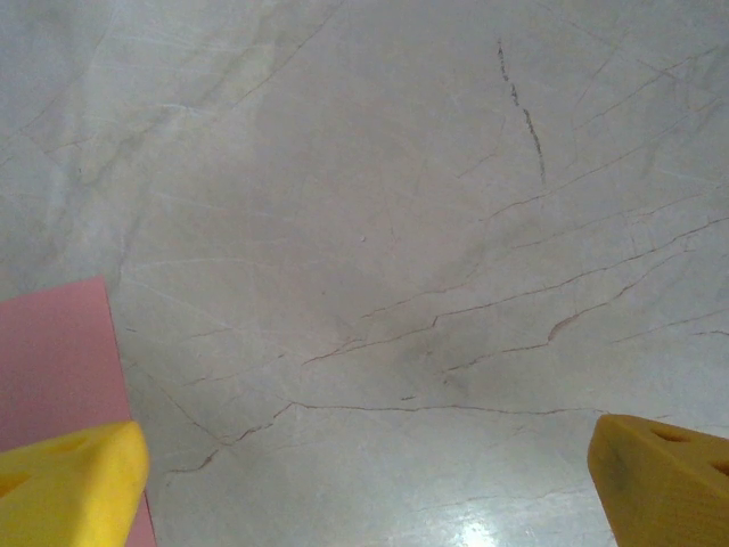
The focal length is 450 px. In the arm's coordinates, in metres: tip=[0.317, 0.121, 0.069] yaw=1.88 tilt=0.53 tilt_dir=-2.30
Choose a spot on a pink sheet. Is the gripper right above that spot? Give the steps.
Pink sheet: at (62, 381)
Where the gripper would land: (415, 379)
Gap right in the picture ~ -0.157 m
Gap up in the picture ~ -0.010 m
Picture right, in the arm's axes = (cos(yaw), sin(yaw)) = (cos(1.88), sin(1.88)) = (-0.304, 0.953)
Picture up, in the arm's axes = (-sin(yaw), cos(yaw)) = (-0.953, -0.304)
Move = gap right * picture right + gap up * picture up = -0.157 * (-0.304, 0.953) + (-0.010) * (-0.953, -0.304) = (0.057, -0.147) m
New position = tip + move = (0.317, 0.121) + (0.057, -0.147) = (0.374, -0.026) m
Length of the move = sqrt(0.057**2 + (-0.147)**2) = 0.158 m
Lined up (within 0.02 m)? 0.158 >= 0.02, so no
